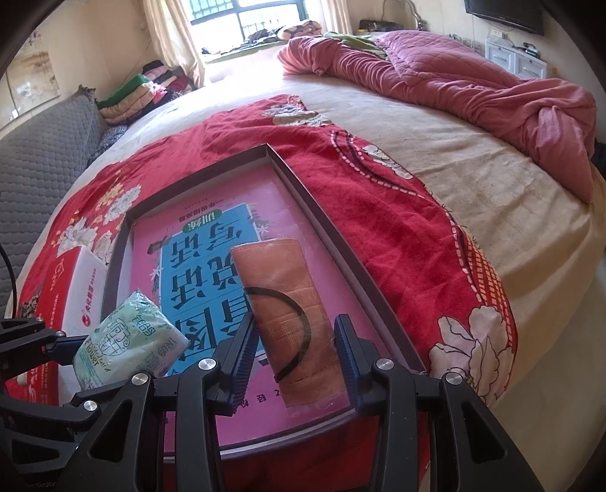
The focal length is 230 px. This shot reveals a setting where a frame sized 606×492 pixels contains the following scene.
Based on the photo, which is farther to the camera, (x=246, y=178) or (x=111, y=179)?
(x=111, y=179)

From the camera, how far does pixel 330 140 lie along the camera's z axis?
11.17 inches

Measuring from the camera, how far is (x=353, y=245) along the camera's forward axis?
0.627ft

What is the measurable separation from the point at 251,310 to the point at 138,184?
0.46m

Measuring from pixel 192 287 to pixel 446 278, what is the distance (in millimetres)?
214

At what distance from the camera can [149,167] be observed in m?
0.44

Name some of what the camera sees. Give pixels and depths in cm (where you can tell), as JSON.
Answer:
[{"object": "green pack", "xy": [128, 341], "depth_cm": 9.9}, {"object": "crumpled pink quilt", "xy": [473, 87]}]

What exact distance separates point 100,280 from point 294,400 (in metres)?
0.22

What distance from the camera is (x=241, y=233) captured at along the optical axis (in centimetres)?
22.6

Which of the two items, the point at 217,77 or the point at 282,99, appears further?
the point at 217,77

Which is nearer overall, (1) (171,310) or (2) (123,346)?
(2) (123,346)

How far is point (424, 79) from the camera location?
0.35 metres

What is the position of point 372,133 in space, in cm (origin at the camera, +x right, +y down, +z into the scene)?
(11.9, -20.2, 32.2)

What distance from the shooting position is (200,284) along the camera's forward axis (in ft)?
0.65

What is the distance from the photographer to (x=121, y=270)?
0.22 metres

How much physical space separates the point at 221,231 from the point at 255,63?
284.7 centimetres

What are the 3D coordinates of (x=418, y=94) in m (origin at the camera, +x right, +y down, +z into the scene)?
(0.271, -0.373, 0.377)

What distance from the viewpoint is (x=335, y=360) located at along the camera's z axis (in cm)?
11.2
